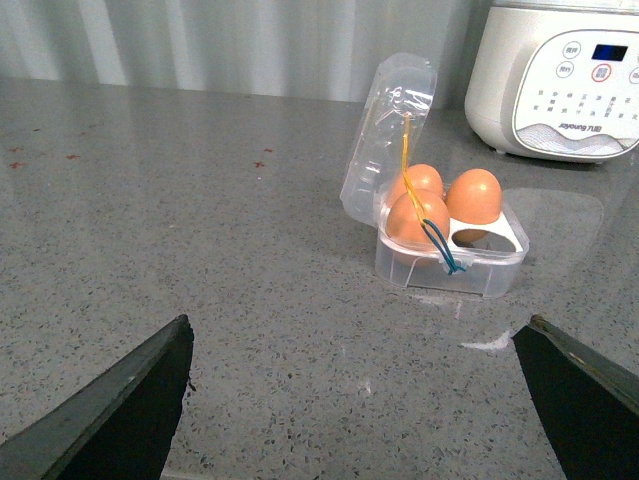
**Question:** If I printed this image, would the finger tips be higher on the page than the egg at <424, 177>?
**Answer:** no

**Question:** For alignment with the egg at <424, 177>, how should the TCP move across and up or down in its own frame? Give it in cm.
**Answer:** 6.9 cm to the right / 3.4 cm down

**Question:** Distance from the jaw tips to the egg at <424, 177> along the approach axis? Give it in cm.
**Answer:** 20.1 cm

